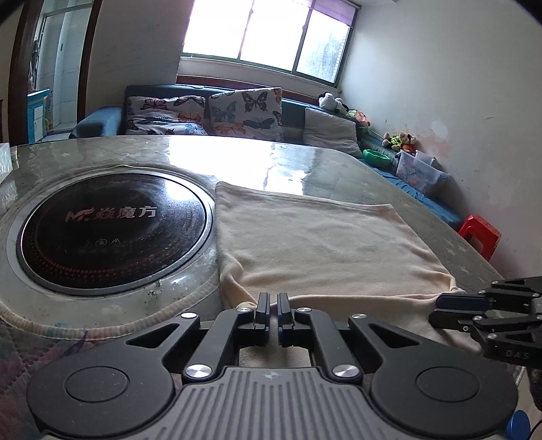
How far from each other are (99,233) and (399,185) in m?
1.957

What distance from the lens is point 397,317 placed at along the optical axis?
0.189 meters

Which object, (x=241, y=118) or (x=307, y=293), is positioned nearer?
(x=307, y=293)

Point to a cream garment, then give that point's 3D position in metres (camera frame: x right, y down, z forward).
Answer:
[322, 244], at (0.053, 0.005, 0.266)

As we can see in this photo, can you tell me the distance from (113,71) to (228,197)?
77.92 inches

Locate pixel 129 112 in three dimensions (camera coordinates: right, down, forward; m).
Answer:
(-1.008, -0.895, 1.402)

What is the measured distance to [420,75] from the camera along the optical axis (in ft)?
5.689

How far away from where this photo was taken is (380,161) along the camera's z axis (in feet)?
6.578

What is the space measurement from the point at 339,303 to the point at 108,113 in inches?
65.61

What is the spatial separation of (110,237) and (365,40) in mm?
3390

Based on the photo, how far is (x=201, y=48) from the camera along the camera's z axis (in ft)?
6.645

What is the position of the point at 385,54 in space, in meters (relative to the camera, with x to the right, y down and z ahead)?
(1.245, -2.045, 2.024)

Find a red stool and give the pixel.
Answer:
(479, 237)

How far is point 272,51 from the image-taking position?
2304 millimetres

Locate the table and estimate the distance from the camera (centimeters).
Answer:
(305, 162), 52.0 centimeters

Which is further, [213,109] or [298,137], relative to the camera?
[298,137]

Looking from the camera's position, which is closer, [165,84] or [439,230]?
[439,230]

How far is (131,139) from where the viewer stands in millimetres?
439

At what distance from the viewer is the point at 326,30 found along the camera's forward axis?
7.460 feet

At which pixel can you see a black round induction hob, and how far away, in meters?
(112,227), 0.220 meters

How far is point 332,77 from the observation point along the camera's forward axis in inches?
107.19
